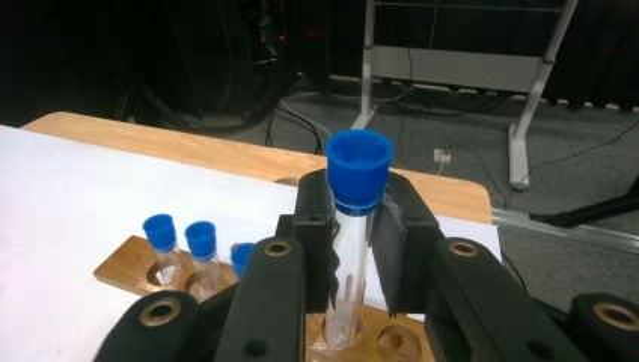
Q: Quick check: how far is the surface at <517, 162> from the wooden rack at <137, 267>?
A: about 1.55 metres
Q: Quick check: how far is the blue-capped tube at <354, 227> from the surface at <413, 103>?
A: about 1.98 metres
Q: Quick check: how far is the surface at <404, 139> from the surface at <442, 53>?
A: about 0.42 metres
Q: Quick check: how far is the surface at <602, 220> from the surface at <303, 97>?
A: about 1.59 metres
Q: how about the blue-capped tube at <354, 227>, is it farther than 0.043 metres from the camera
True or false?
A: true
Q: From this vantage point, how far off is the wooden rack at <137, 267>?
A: about 0.21 metres
